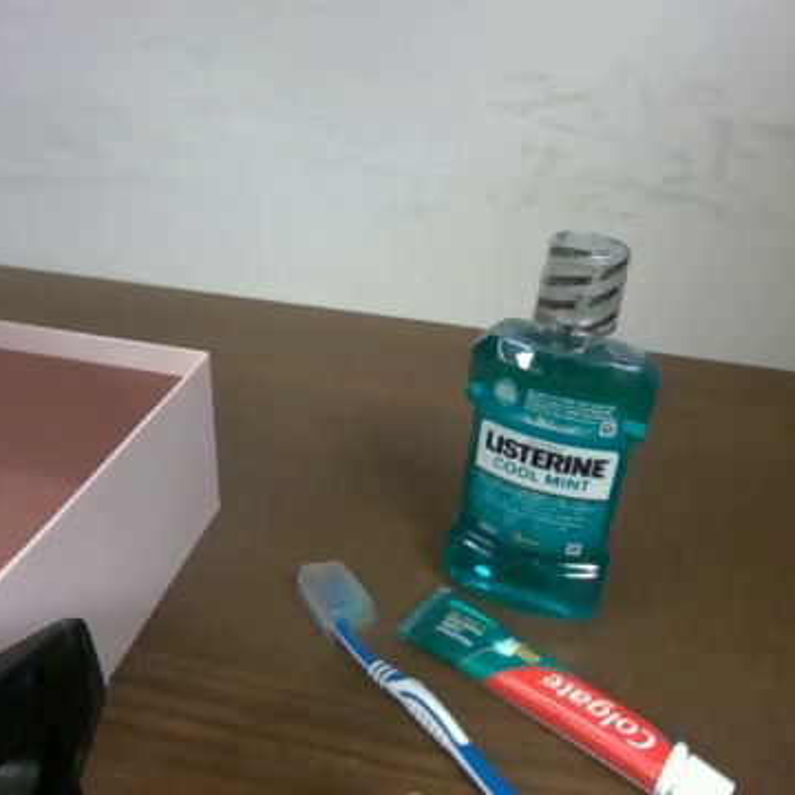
> For the fingers to point straight at the toothpaste tube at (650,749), how much horizontal and vertical travel is needed?
right 74 mm, down 153 mm
> How far should the end effector advance along its axis to be level with the toothbrush?
190 mm
> Give me the depth of the teal mouthwash bottle.
279 mm
